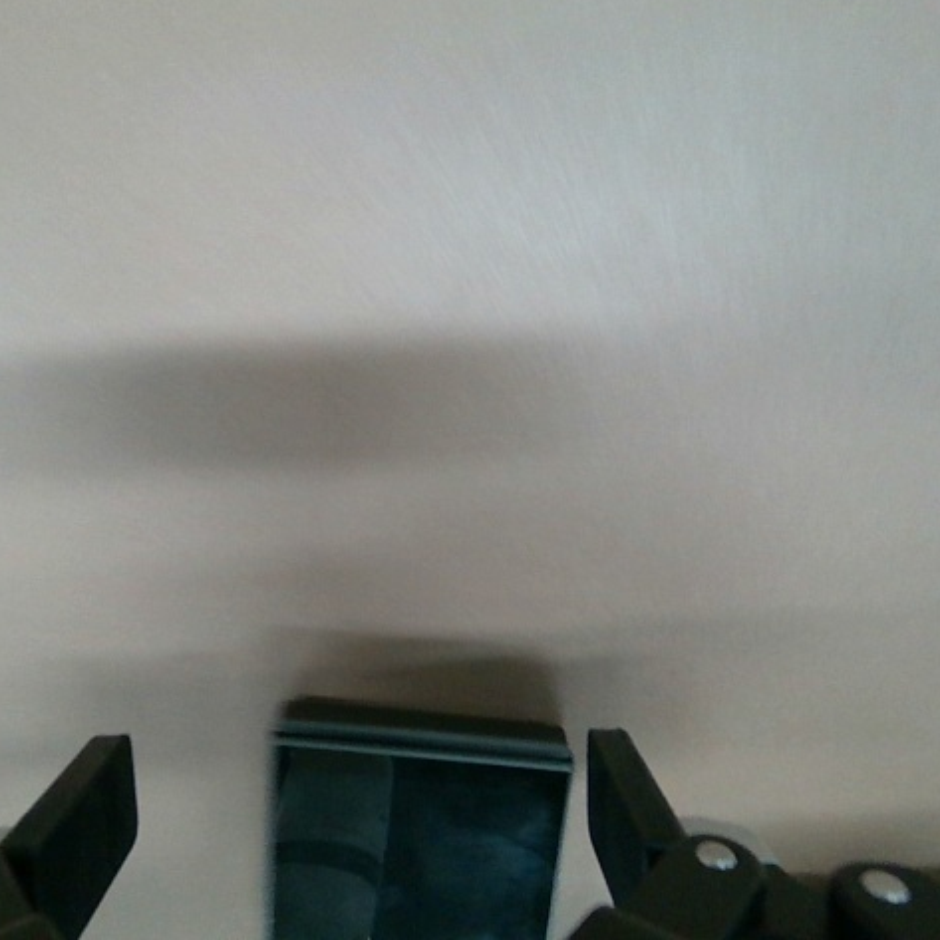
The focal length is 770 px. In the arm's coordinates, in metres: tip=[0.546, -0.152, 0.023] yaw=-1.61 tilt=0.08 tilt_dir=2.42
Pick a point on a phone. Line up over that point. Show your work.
Phone: pixel (418, 821)
Going straight down, the gripper lands at: (366, 722)
Gap right in the picture ≈ 0.012 m
Gap up in the picture ≈ -0.023 m
Picture right, in the arm's axes = (cos(yaw), sin(yaw)) = (cos(-1.61), sin(-1.61)) = (-0.039, -0.999)
Picture up, in the arm's axes = (-sin(yaw), cos(yaw)) = (0.999, -0.039)
Move = gap right × picture right + gap up × picture up = 0.012 × (-0.039, -0.999) + (-0.023) × (0.999, -0.039) = (-0.023, -0.011) m
New position = tip + move = (0.546, -0.152) + (-0.023, -0.011) = (0.523, -0.163) m
Length of the move = √((-0.023)² + (-0.011)²) = 0.025 m
Lined up already (within 0.02 m)? 0.025 ≥ 0.02, so no
